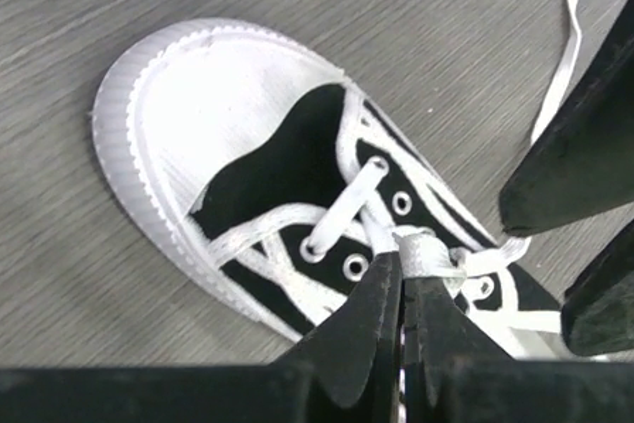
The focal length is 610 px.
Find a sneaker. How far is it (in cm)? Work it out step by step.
Pixel: (271, 178)
Edge pixels: (232, 307), (398, 130)
Apparent size = √((398 - 232)² + (307 - 130)²) = 243 px
True size ≈ 8.8 cm
Distance = focal length × true size / apparent size = 610 × 8.8 / 243 = 22.1 cm
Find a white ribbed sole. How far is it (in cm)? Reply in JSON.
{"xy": [120, 143], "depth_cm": 18.7}
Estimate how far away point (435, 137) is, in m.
0.296
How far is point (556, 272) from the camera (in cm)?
33.4
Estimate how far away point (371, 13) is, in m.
0.283
